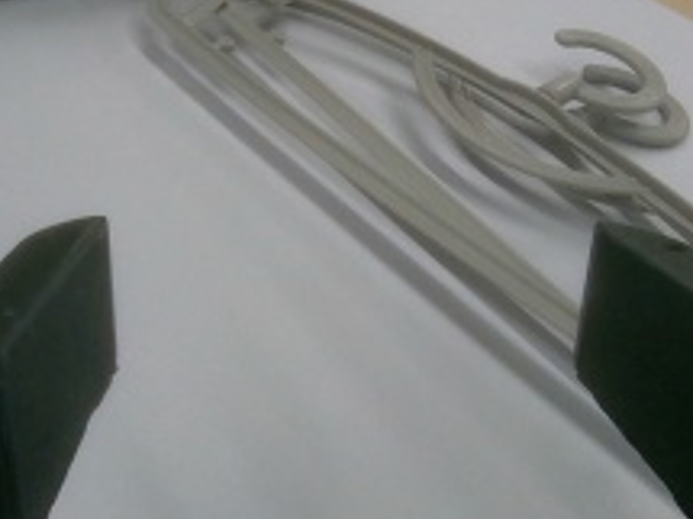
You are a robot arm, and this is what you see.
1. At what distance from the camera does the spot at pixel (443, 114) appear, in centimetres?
30.9
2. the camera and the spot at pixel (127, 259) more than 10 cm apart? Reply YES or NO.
YES
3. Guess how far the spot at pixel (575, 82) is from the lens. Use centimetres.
33.1
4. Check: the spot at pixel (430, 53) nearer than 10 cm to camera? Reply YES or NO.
NO
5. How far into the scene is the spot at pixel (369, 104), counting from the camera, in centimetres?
33.2
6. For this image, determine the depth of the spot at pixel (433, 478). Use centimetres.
21.2
